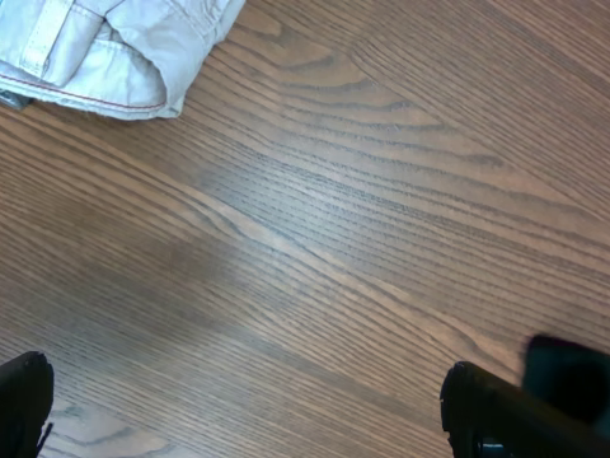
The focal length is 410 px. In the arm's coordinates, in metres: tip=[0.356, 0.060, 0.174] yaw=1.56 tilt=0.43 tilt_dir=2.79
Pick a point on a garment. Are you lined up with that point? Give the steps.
Garment: pixel (103, 56)
Spot straight below the gripper: (207, 266)
Gap right in the picture ≈ -0.057 m
Gap up in the picture ≈ 0.116 m
Picture right, in the arm's axes = (cos(yaw), sin(yaw)) = (cos(1.56), sin(1.56)) = (0.011, 1.000)
Picture up, in the arm's axes = (-sin(yaw), cos(yaw)) = (-1.000, 0.011)
Move = gap right × picture right + gap up × picture up = -0.057 × (0.011, 1.000) + 0.116 × (-1.000, 0.011) = (-0.117, -0.056) m
Target = tip + move = (0.356, 0.060) + (-0.117, -0.056) = (0.239, 0.004) m
Length of the move = √((-0.117)² + (-0.056)²) = 0.130 m
Lined up (within 0.02 m)? 0.130 ≥ 0.02, so no
